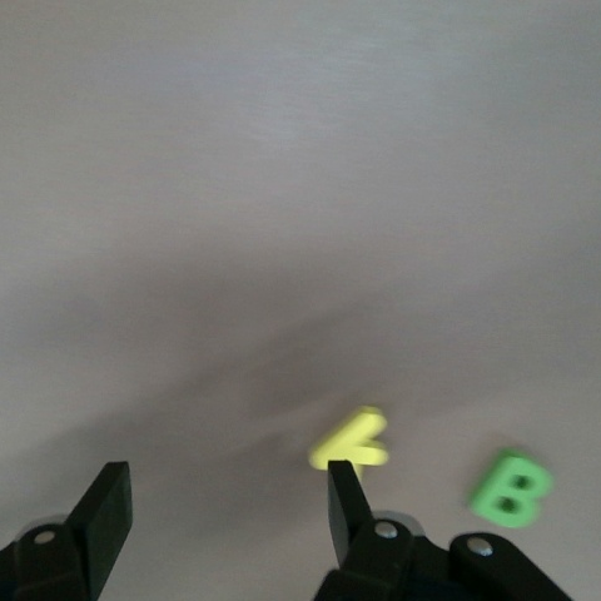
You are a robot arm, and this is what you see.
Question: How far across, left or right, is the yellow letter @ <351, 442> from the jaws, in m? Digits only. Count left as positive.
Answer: -0.046

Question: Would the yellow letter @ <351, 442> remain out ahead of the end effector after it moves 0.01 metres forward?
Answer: yep

